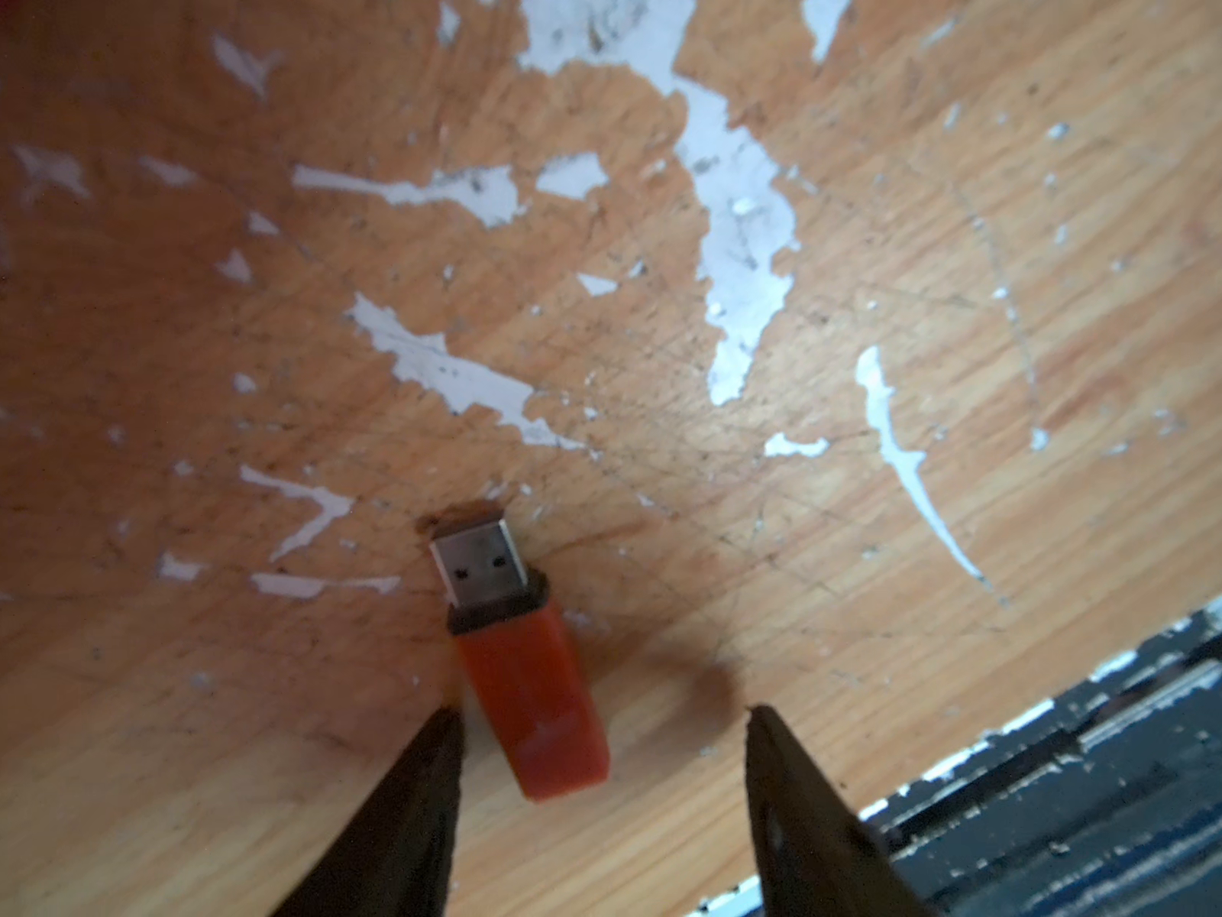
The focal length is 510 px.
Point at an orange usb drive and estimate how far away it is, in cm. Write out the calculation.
Location: (505, 622)
Opposite edges: (467, 674), (569, 636)
Size in the image = sqrt((569 - 467)^2 + (674 - 636)^2) = 109 px
Physical size: about 1.8 cm
Distance from the camera = focal length * physical size / size in the image = 510 * 1.8 / 109 = 8.4 cm
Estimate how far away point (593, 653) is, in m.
0.093
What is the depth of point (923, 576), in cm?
9.5
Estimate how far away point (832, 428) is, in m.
0.084
